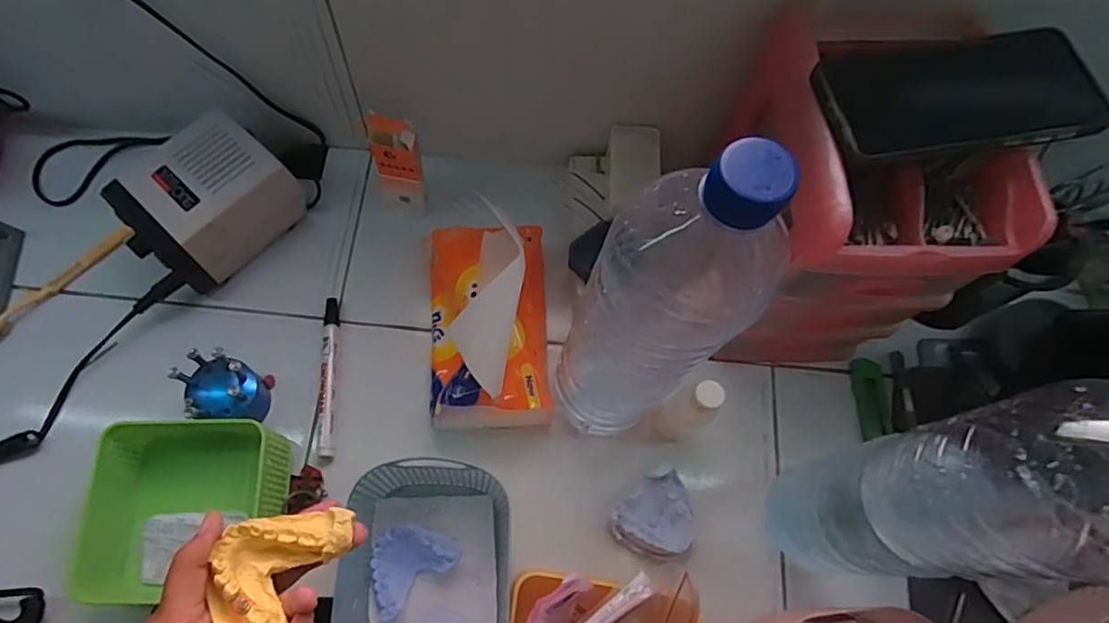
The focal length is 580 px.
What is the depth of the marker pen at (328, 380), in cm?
51.8
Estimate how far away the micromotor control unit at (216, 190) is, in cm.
53.5
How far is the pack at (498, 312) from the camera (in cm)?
47.2
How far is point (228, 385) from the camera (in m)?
0.464
